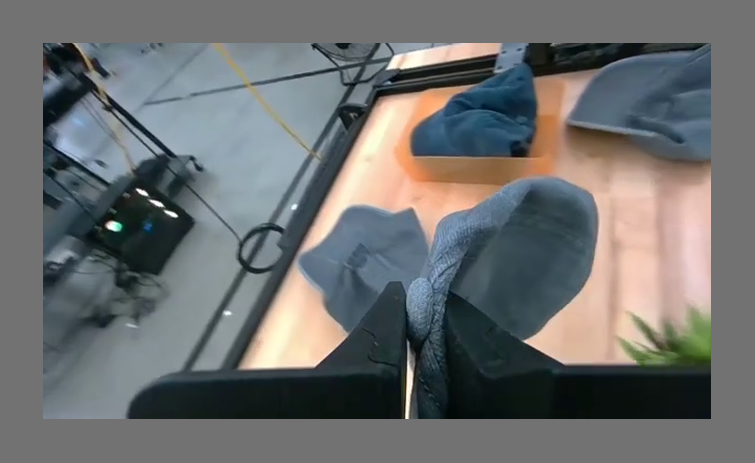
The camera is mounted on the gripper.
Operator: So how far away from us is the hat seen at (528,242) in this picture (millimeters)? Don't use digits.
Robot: One hundred forty-three millimetres
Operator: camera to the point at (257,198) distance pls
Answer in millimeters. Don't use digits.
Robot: Two thousand three hundred thirty-six millimetres
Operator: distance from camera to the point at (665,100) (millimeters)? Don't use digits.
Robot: Four hundred ninety-eight millimetres
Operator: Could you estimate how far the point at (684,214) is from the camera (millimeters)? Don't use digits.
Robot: Four hundred twenty millimetres
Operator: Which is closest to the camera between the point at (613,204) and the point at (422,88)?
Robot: The point at (613,204)
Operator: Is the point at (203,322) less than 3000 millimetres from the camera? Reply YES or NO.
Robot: YES
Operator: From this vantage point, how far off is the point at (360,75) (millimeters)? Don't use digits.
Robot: Two thousand seven hundred ninety-three millimetres
